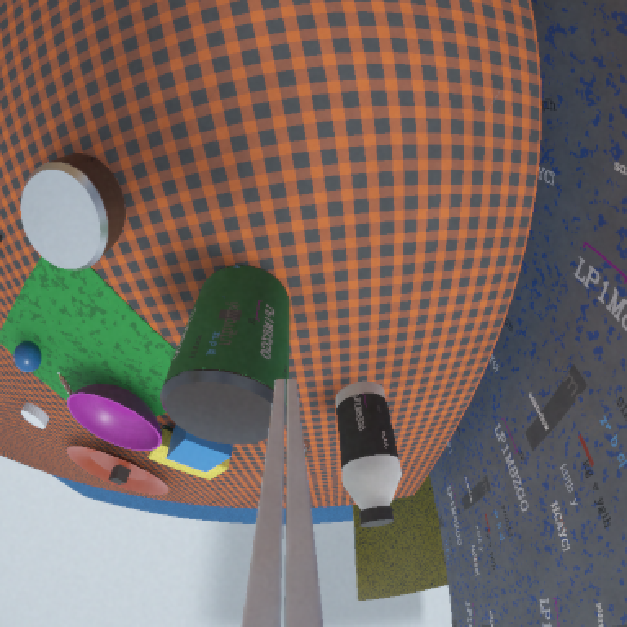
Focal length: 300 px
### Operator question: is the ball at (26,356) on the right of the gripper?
No

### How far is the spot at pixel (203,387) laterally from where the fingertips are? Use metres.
0.040 m left

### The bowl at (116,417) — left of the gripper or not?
Yes

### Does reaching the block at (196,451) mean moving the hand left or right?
Left

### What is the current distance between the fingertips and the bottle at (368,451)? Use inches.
7.1 in

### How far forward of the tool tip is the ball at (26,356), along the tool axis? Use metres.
0.107 m

